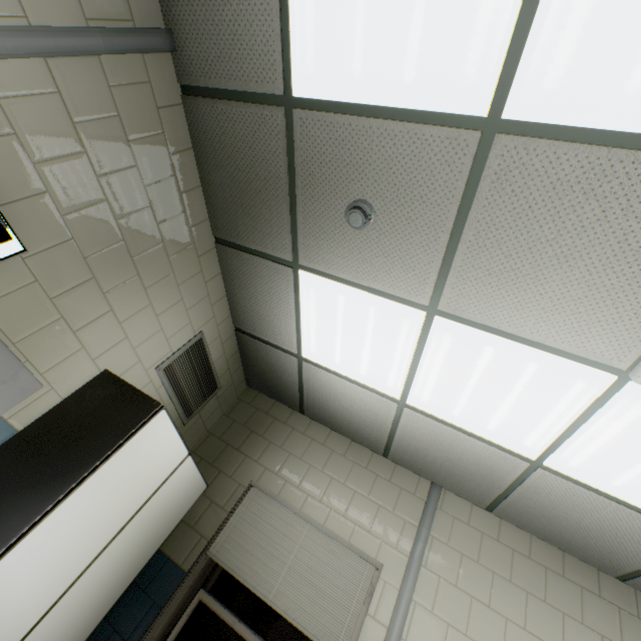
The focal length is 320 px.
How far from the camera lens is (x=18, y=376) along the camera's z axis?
5.11 feet

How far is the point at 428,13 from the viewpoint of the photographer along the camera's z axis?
122 centimetres

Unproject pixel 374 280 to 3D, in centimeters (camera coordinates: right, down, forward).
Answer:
(35, -26, 207)

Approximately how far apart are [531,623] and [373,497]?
1391 mm

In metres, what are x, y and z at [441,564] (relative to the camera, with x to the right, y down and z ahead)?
(1.00, 2.03, 2.67)

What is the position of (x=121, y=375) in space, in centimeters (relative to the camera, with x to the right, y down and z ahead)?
(-143, 39, 231)

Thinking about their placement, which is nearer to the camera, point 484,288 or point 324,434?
point 484,288

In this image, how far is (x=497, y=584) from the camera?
2.57 meters

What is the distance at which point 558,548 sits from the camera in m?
2.76

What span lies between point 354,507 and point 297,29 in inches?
136

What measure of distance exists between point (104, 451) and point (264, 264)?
1.56m

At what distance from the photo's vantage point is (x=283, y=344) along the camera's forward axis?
3.02 metres

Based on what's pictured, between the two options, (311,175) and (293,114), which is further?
(311,175)

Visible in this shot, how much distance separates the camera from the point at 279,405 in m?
3.78

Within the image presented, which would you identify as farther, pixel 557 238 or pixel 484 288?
pixel 484 288

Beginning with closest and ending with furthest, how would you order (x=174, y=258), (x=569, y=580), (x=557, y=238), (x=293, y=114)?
(x=557, y=238)
(x=293, y=114)
(x=174, y=258)
(x=569, y=580)

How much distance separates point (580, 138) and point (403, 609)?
3.13m

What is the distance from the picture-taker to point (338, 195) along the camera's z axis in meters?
1.85

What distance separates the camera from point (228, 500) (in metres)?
3.01

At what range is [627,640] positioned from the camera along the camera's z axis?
7.70 feet

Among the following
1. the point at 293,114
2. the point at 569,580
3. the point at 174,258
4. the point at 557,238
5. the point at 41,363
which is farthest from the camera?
the point at 569,580

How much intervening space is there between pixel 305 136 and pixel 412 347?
1.47 metres

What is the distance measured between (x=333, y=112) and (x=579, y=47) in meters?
0.98
